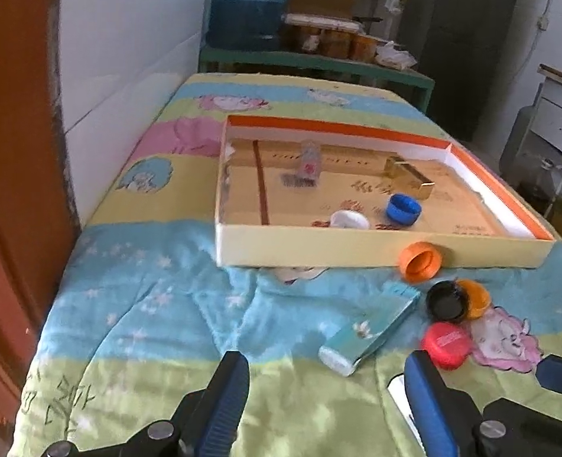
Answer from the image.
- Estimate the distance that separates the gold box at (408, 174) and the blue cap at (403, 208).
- Best guess: 5.0 centimeters.
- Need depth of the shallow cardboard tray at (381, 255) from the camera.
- Its depth is about 24.8 centimeters.
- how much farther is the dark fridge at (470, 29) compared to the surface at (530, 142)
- Roughly 43.0 centimeters farther from the camera.
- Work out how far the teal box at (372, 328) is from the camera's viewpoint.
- 19.5 centimeters.
